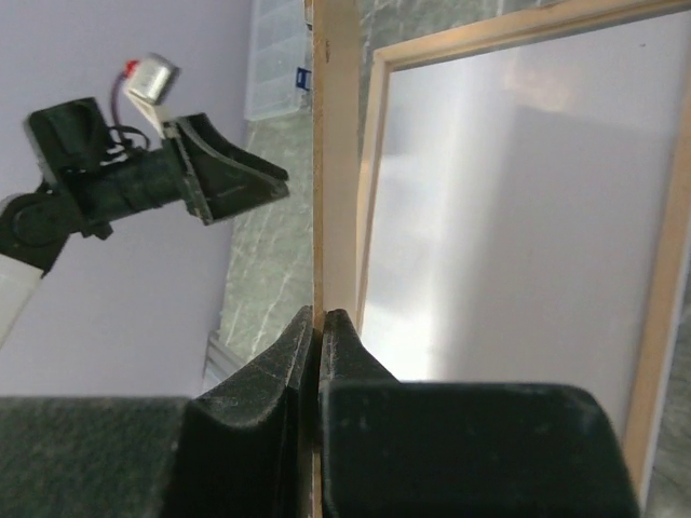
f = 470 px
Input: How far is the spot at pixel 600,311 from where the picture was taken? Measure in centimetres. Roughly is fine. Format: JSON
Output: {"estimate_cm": 37}
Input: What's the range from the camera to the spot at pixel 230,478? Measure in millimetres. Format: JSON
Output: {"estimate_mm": 46}
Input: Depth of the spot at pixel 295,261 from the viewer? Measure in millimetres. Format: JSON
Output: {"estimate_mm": 692}
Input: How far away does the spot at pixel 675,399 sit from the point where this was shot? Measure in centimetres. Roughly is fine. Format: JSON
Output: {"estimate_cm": 34}
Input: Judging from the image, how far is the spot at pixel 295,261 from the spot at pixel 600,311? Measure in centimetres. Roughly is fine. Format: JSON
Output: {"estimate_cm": 42}
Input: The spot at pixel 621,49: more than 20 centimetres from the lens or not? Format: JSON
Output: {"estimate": true}
